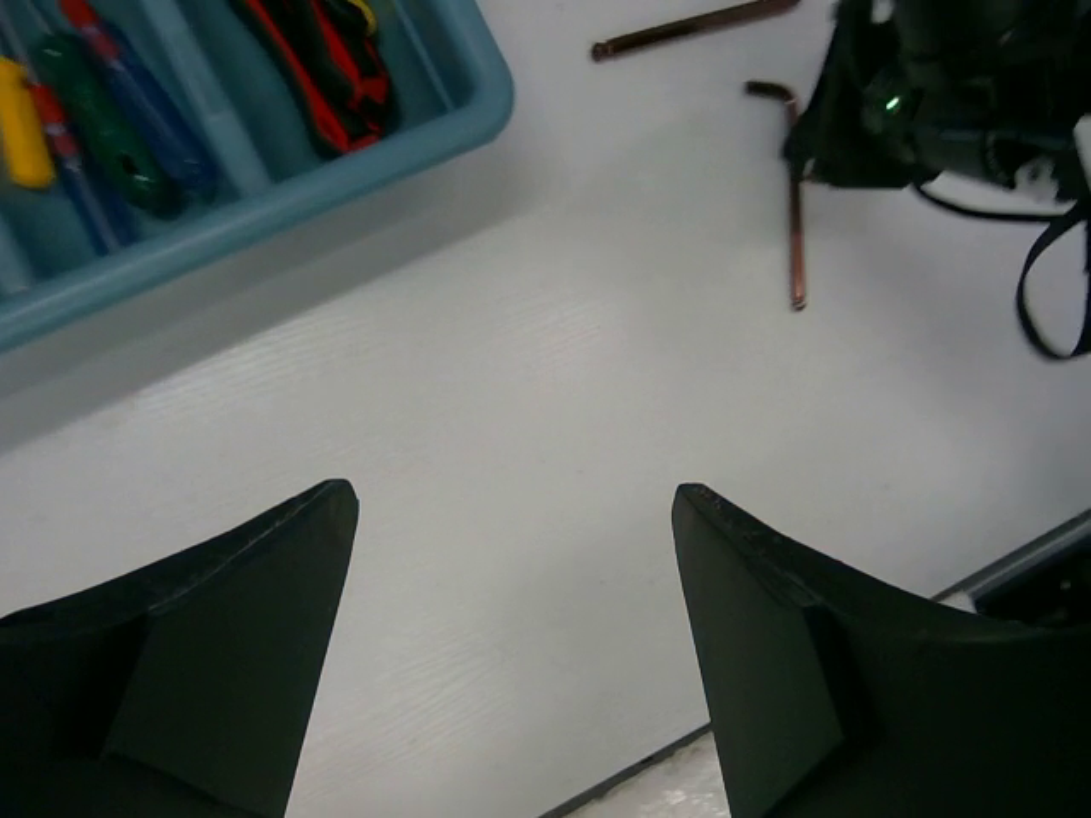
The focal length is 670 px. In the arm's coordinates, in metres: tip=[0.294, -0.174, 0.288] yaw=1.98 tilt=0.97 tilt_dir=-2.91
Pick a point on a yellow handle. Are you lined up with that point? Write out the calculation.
Yellow handle: at (28, 161)
Where the gripper would land if lowered vertically: (424, 475)
Gap right in the image: about -0.202 m
Gap up in the image: about 0.157 m
Image right, in the arm's axes = (cos(yaw), sin(yaw)) = (cos(1.98), sin(1.98)) = (-0.398, 0.917)
Image up, in the arm's axes = (-sin(yaw), cos(yaw)) = (-0.917, -0.398)
Move = gap right * image right + gap up * image up = -0.202 * (-0.398, 0.917) + 0.157 * (-0.917, -0.398) = (-0.064, -0.248) m
Target = tip + move = (0.294, -0.174) + (-0.064, -0.248) = (0.230, -0.422) m
Length of the move = sqrt((-0.064)^2 + (-0.248)^2) = 0.256 m
Lined up (within 0.02 m)? 0.256 >= 0.02, so no
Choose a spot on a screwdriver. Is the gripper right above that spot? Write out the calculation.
Screwdriver: at (142, 97)
Where the gripper would land if lowered vertically: (424, 475)
Gap right in the image: about -0.150 m
Gap up in the image: about 0.194 m
Image right, in the arm's axes = (cos(yaw), sin(yaw)) = (cos(1.98), sin(1.98)) = (-0.398, 0.917)
Image up, in the arm's axes = (-sin(yaw), cos(yaw)) = (-0.917, -0.398)
Move = gap right * image right + gap up * image up = -0.150 * (-0.398, 0.917) + 0.194 * (-0.917, -0.398) = (-0.118, -0.215) m
Target = tip + move = (0.294, -0.174) + (-0.118, -0.215) = (0.176, -0.389) m
Length of the move = sqrt((-0.118)^2 + (-0.215)^2) = 0.245 m
Lined up (within 0.02 m)? 0.245 >= 0.02, so no
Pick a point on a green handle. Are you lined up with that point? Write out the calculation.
Green handle: at (111, 140)
Where the gripper would land if lowered vertically: (424, 475)
Gap right in the image: about -0.165 m
Gap up in the image: about 0.172 m
Image right, in the arm's axes = (cos(yaw), sin(yaw)) = (cos(1.98), sin(1.98)) = (-0.398, 0.917)
Image up, in the arm's axes = (-sin(yaw), cos(yaw)) = (-0.917, -0.398)
Move = gap right * image right + gap up * image up = -0.165 * (-0.398, 0.917) + 0.172 * (-0.917, -0.398) = (-0.092, -0.220) m
Target = tip + move = (0.294, -0.174) + (-0.092, -0.220) = (0.202, -0.394) m
Length of the move = sqrt((-0.092)^2 + (-0.220)^2) = 0.238 m
Lined up (within 0.02 m)? 0.238 >= 0.02, so no
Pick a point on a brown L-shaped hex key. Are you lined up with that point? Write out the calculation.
Brown L-shaped hex key: at (778, 92)
Where the gripper would land if lowered vertically: (424, 475)
Gap right in the image: about 0.239 m
Gap up in the image: about 0.266 m
Image right, in the arm's axes = (cos(yaw), sin(yaw)) = (cos(1.98), sin(1.98)) = (-0.398, 0.917)
Image up, in the arm's axes = (-sin(yaw), cos(yaw)) = (-0.917, -0.398)
Move = gap right * image right + gap up * image up = 0.239 * (-0.398, 0.917) + 0.266 * (-0.917, -0.398) = (-0.339, 0.113) m
Target = tip + move = (0.294, -0.174) + (-0.339, 0.113) = (-0.045, -0.061) m
Length of the move = sqrt((-0.339)^2 + 0.113^2) = 0.357 m
Lined up (within 0.02 m)? 0.357 >= 0.02, so no
